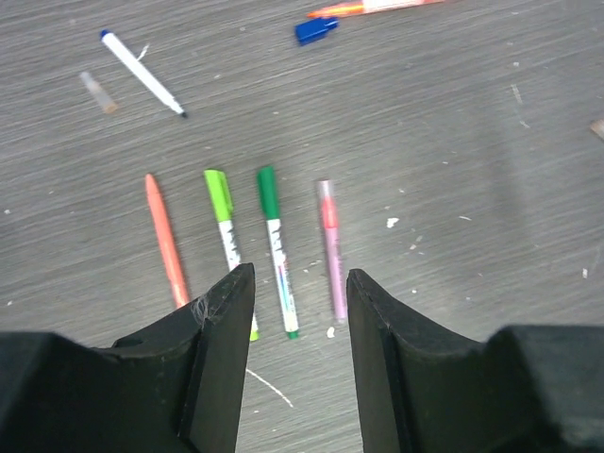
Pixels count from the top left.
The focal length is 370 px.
Query: Should someone who says the light green cap @ (x=217, y=183) appears right of the gripper in the wrist camera view be corrected?
Result: Yes
Query: I want to add a text label beside the light green cap @ (x=217, y=183) on its side away from the gripper. Should it go to the left or right of the light green cap @ (x=217, y=183)?
Result: Left
